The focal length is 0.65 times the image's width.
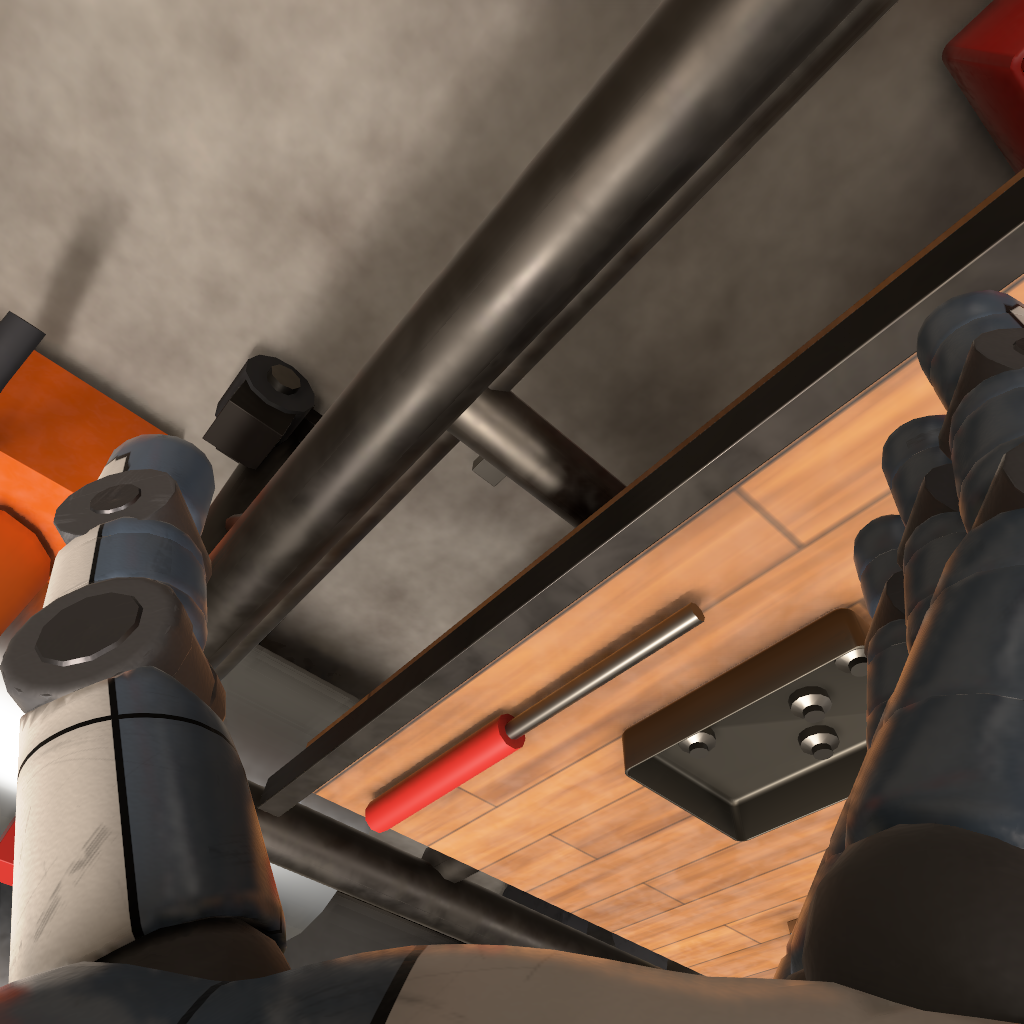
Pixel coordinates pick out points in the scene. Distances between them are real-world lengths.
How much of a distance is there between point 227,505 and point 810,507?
1.099 metres

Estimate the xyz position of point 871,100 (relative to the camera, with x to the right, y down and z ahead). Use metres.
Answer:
(0.612, -0.701, 1.159)

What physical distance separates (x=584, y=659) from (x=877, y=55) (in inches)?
44.59

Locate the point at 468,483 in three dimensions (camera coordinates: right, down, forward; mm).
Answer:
(-107, -70, 1682)

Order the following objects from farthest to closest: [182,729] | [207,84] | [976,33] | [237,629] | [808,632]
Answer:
[207,84]
[976,33]
[237,629]
[808,632]
[182,729]

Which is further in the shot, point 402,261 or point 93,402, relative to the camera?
point 93,402

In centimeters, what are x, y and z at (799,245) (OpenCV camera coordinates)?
(55.2, -51.1, 130.6)

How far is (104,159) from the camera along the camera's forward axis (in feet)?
4.192

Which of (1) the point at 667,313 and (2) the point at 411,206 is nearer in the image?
(2) the point at 411,206

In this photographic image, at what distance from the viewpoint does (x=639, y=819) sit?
2.805 ft

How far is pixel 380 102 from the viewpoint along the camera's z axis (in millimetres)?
1198

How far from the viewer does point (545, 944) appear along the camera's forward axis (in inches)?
48.01

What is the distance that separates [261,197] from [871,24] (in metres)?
1.141

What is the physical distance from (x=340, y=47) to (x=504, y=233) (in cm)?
94.3

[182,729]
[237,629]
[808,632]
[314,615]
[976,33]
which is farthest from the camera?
[314,615]

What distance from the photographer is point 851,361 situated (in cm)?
43.6

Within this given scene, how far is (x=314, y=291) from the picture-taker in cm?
141.0

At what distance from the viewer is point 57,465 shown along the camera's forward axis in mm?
1341

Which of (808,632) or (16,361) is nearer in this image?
(808,632)

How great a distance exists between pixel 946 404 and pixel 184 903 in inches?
4.62

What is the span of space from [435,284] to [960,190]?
119.7 cm

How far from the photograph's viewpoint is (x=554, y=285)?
0.486 m

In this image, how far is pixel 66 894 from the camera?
2.41 inches
